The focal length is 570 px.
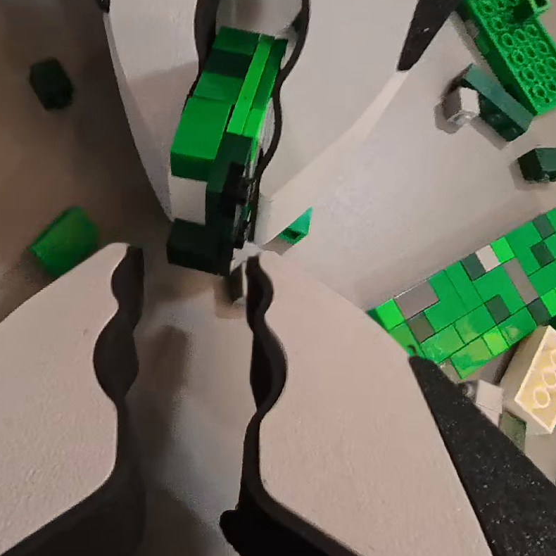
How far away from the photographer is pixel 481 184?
22.5cm

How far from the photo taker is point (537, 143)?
0.811 feet

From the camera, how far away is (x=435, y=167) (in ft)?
0.713

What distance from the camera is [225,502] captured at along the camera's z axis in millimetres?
144

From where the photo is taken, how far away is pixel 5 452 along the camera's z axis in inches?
2.76
